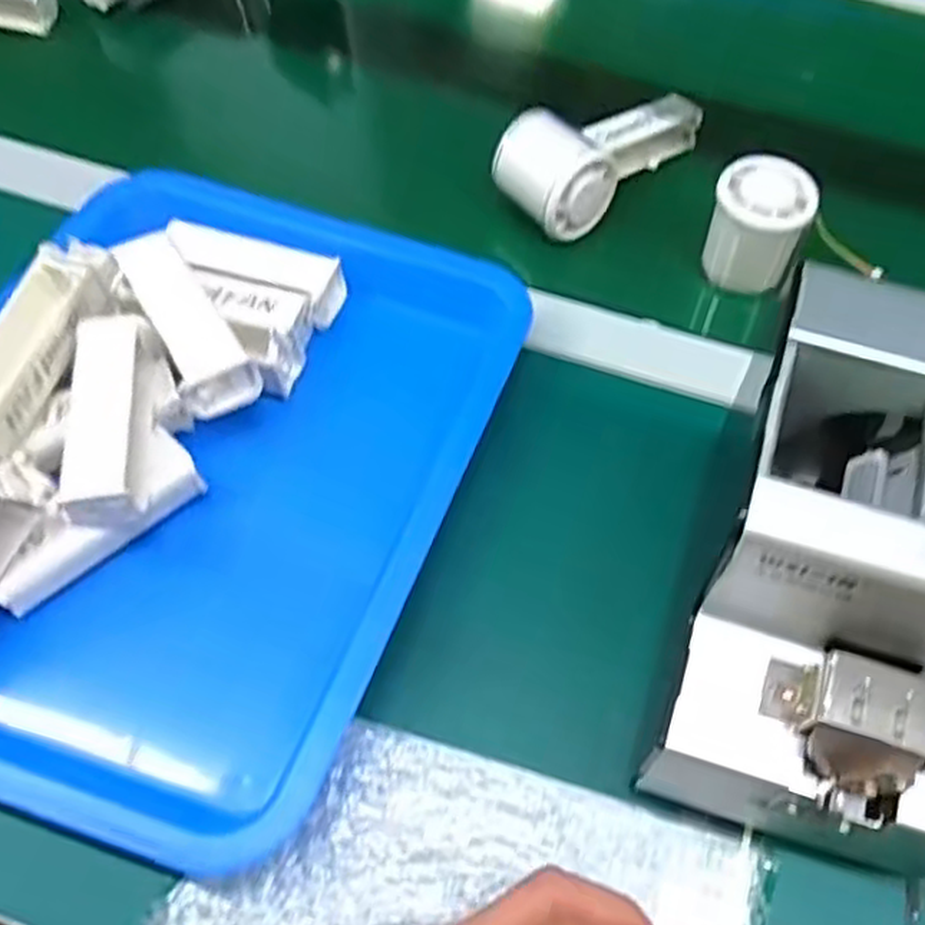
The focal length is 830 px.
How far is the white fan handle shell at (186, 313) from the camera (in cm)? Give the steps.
Edges: (148, 234), (233, 411)
True span ~ 9.7 cm
Apparent span = sqrt((233 - 148)**2 + (411 - 234)**2) = 196 px
Distance from the camera = focal length * true span / apparent span = 830 * 9.7 / 196 = 41.1 cm
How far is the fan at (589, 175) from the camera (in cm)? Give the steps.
Edges: (541, 231), (696, 104)
True span ~ 12.8 cm
Apparent span = sqrt((696 - 541)**2 + (231 - 104)**2) = 200 px
Distance from the camera = focal length * true span / apparent span = 830 * 12.8 / 200 = 53.1 cm
